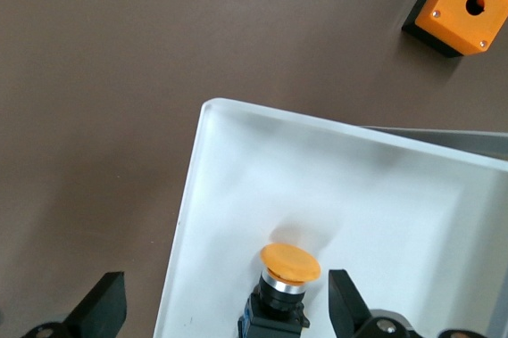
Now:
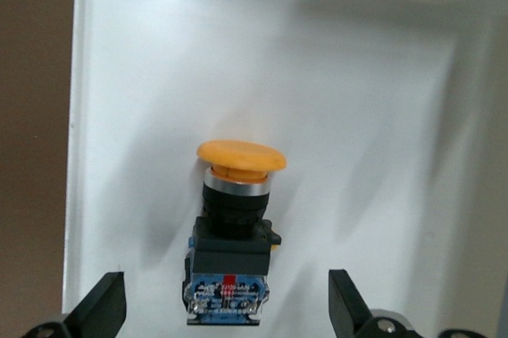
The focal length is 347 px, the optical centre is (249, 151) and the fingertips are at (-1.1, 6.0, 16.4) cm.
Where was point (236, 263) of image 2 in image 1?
[275, 336]
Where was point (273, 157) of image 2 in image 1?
[312, 270]
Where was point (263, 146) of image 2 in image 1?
[304, 251]
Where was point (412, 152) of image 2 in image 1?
[419, 266]
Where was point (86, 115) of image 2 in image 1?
[188, 214]
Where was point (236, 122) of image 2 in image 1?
[288, 233]
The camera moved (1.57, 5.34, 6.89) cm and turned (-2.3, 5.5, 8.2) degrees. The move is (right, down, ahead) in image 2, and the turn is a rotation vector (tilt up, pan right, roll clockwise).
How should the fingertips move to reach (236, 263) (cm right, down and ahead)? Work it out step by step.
Same point in image 1: (275, 336)
Lens distortion: small
Without the rotation = (275, 336) rotated by (2.3, -5.5, -8.2) degrees = (266, 314)
Shift in y = 314 - 263 = 51 px
Pixels from centre = 314 - 151 = 163 px
Depth = (focal length * move down - pixels from centre * move ahead) / shift = (347 * 5.34 - 163 * 6.89) / 51 = (1852.98 - 1123.07) / 51 = 729.91 / 51 = 14.3 cm
Right of the camera = (x - centre x) * depth / focal length = (236 - 249) * 14.3 / 347 = -0.5 cm
Down from the camera = (y - centre y) * depth / focal length = (263 - 151) * 14.3 / 347 = 4.6 cm
From the fingertips = (right, down, depth) - fingertips = (-0.5, 4.6, 14.3) - (-1.1, 6.0, 16.4) = (0.6, -1.4, -2.1) cm
Would the fingertips close on that exact spot? maybe
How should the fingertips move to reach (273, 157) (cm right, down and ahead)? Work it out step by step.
Same point in image 1: (312, 270)
Lens distortion: small
Without the rotation = (312, 270) rotated by (2.3, -5.5, -8.2) degrees = (292, 246)
Shift in y = 246 - 157 = 89 px
Pixels from centre = 246 - 151 = 95 px
Depth = (focal length * move down - pixels from centre * move ahead) / shift = (347 * 5.34 - 95 * 6.89) / 89 = (1852.98 - 654.55) / 89 = 1198.43 / 89 = 13.5 cm
Right of the camera = (x - centre x) * depth / focal length = (273 - 249) * 13.5 / 347 = 0.9 cm
Down from the camera = (y - centre y) * depth / focal length = (157 - 151) * 13.5 / 347 = 0.2 cm
From the fingertips = (right, down, depth) - fingertips = (0.9, 0.2, 13.5) - (-1.1, 6.0, 16.4) = (2.0, -5.8, -2.9) cm
Would the fingertips close on that exact spot? no
